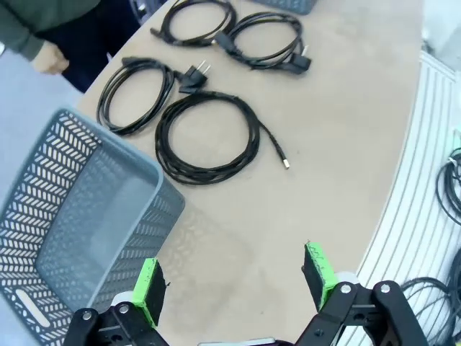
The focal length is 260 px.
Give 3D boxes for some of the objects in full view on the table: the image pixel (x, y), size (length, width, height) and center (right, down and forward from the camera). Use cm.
1. coiled black power cable: [292, 58], [18.2, 16.4, 3.9], [6.0, -26.2, 44.2] cm

